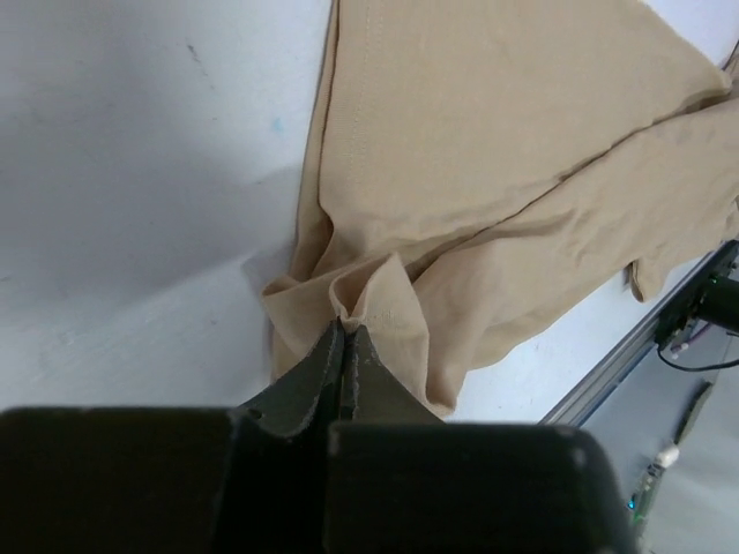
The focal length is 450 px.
Pixel (236,81) and pixel (486,112): distance in mm? Answer: About 135 mm.
Identify the one closer to the camera: pixel (486,112) or pixel (104,72). Answer: Pixel (104,72).
pixel (177,22) further from lens than pixel (142,429)
(yes/no) Answer: Yes.
Work out how far pixel (236,81) is from the camera's viewpoint. (Unit: mm) Answer: About 154 mm.
How long would a straight line from pixel (177,22) to pixel (89,66) be in mm? Answer: About 29 mm.
